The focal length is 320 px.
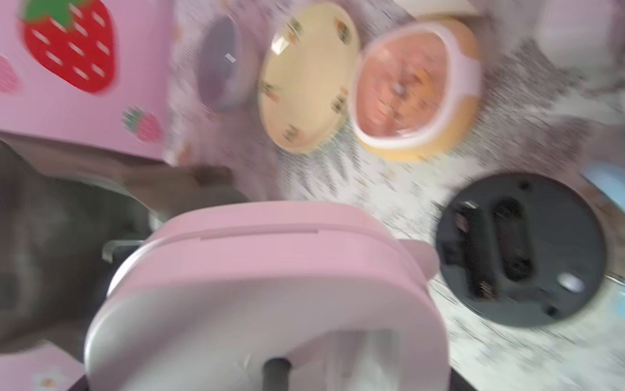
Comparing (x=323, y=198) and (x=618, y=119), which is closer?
(x=618, y=119)

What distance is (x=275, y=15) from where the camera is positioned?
43.4cm

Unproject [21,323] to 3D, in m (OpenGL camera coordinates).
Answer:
(-0.375, -0.154, -0.372)

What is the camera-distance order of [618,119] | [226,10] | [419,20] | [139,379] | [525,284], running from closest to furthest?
[139,379], [525,284], [618,119], [419,20], [226,10]

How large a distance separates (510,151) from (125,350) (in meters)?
0.265

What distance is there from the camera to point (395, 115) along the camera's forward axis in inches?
11.03

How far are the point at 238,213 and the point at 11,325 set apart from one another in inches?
18.89

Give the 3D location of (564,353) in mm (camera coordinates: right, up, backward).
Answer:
(159, -95, -229)

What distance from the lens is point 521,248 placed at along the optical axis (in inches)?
7.87

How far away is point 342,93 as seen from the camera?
34.9 cm

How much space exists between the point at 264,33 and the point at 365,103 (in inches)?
9.10

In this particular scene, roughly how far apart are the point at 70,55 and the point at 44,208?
34.2 centimetres

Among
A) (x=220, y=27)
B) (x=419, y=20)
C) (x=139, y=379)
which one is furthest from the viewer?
(x=220, y=27)

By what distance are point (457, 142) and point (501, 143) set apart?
30mm

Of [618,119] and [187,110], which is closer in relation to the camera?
[618,119]

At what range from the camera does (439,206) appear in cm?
28.4

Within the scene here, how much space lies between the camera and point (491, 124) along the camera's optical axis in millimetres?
260

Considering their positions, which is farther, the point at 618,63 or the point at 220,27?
the point at 220,27

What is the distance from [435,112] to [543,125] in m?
0.067

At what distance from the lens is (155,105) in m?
0.713

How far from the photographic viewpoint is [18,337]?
36.1cm

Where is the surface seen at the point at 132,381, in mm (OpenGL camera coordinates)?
(-42, -40, -70)

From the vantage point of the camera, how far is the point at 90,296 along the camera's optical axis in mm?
450
